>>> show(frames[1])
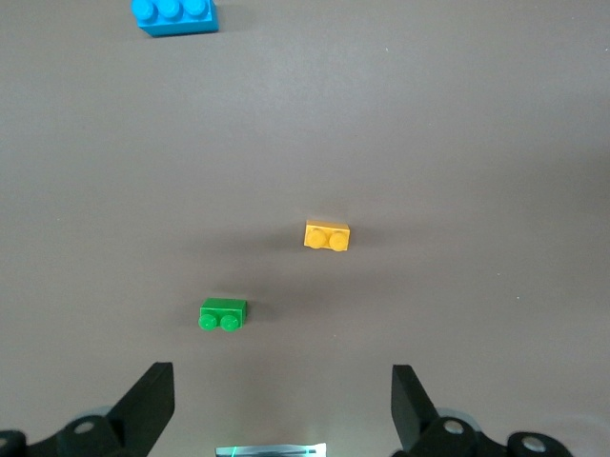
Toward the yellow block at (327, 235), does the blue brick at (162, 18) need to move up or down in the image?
Down.

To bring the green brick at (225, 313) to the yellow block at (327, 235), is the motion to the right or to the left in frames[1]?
Right.

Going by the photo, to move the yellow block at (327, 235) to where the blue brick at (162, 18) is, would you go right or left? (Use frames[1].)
Left.

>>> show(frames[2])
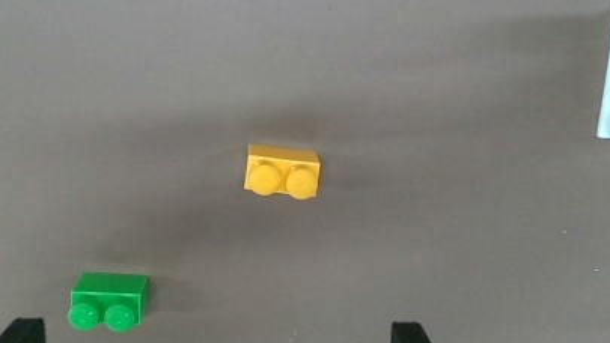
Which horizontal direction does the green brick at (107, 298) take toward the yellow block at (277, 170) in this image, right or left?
Right.

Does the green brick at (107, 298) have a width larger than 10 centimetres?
No.

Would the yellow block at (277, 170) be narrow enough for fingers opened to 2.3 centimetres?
No.

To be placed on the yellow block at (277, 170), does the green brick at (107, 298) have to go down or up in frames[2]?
Up.

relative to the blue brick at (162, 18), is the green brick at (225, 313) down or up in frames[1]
Down.

